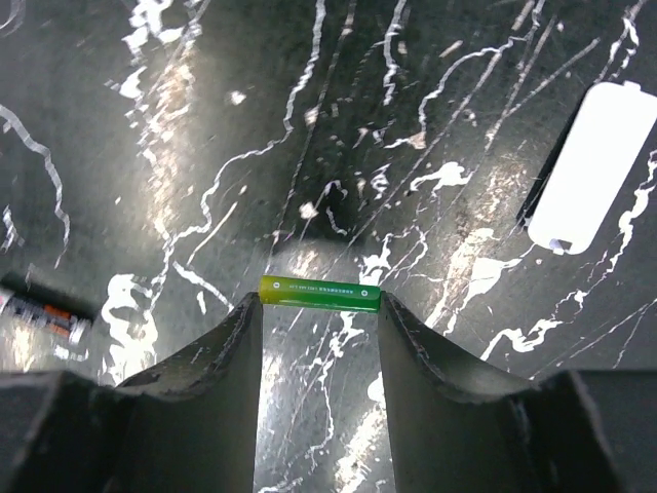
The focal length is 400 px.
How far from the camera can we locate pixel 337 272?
17.2 centimetres

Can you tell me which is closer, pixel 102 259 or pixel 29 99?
pixel 29 99

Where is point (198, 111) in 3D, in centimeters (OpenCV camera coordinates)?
(-4.8, -5.0, 14.3)

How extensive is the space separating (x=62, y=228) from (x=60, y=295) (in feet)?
0.111

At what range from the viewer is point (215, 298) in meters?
0.178

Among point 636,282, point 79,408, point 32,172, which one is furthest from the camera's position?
point 636,282

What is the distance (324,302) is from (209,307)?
0.068 metres

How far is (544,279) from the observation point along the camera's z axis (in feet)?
0.568

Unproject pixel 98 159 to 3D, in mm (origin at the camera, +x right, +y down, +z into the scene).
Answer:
(-89, -34, 151)

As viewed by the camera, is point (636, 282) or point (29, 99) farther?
point (636, 282)

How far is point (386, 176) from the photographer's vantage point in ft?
0.502

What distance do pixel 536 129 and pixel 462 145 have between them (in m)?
0.027

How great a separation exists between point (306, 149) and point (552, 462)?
133 mm

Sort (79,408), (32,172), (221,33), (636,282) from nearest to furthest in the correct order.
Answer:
(79,408) < (221,33) < (32,172) < (636,282)

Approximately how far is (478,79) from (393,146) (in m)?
0.036

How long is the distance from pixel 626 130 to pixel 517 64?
48 mm

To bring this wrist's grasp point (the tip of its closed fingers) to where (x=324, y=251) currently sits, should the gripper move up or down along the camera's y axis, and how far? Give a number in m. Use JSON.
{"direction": "up", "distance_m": 0.019}

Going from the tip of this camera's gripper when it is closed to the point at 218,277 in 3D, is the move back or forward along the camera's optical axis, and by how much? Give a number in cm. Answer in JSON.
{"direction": "forward", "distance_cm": 2.4}

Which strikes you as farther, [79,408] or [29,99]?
[29,99]

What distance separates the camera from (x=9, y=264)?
0.559 feet

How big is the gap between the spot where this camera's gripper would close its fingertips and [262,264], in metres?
0.037

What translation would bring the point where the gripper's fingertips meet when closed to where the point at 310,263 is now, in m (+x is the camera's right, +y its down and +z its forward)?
(-0.008, -0.014, 0.021)

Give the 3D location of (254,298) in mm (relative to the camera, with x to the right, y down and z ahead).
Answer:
(-29, 17, 147)

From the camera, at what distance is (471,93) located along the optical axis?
0.459 ft

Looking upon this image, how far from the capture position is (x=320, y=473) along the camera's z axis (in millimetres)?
231

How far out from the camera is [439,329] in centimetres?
18.5

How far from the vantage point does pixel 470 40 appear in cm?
13.3
